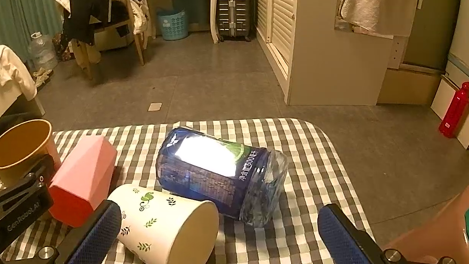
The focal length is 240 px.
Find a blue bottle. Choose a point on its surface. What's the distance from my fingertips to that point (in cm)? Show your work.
Where the fingertips would meet: pixel (222, 199), depth ≈ 12.9 cm
Blue bottle: pixel (240, 177), depth ≈ 17.5 cm
Ahead = object depth − fingertip depth = 17.5 − 12.9 = 4.6 cm
Right of the fingertips ≈ 1.4 cm
Down from the fingertips ≈ -0.4 cm
Straight-line distance = √(ahead² + right² + down²) = √(4.6² + 1.4² + (-0.4)²) = 4.8 cm
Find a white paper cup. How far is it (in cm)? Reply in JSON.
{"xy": [173, 233], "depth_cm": 13.7}
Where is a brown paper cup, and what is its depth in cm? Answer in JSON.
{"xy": [23, 137], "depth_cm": 20.8}
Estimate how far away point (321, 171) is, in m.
0.253
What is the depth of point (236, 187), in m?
0.175
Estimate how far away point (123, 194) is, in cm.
17.6
